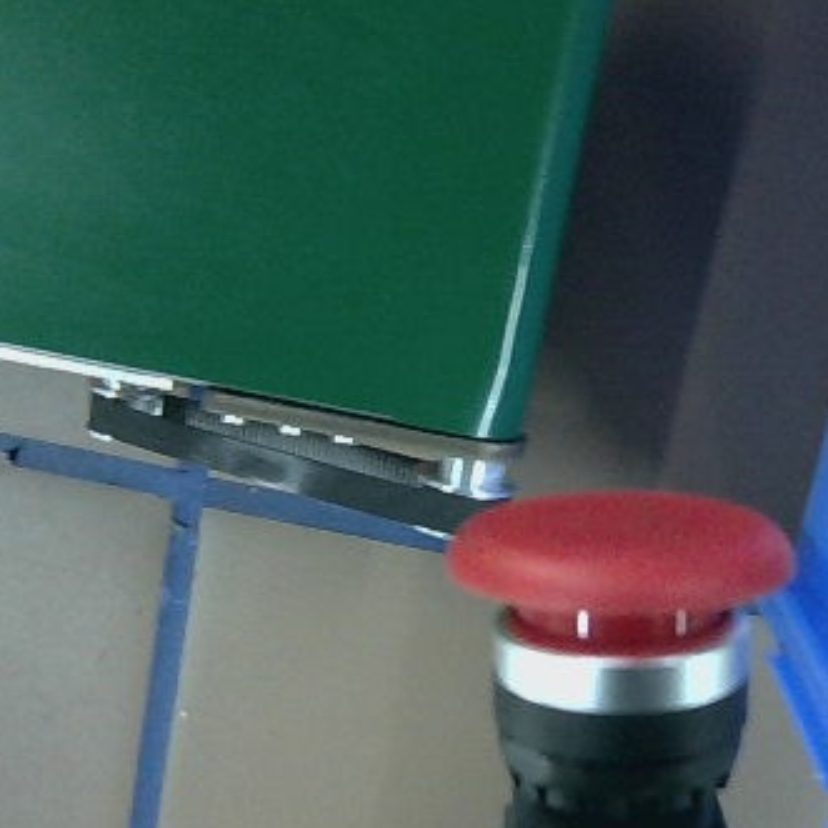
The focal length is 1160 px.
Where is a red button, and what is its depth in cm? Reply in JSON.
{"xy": [604, 571], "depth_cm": 13.3}
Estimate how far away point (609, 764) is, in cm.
13.3
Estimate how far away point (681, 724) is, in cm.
13.4
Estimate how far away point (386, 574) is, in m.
0.371
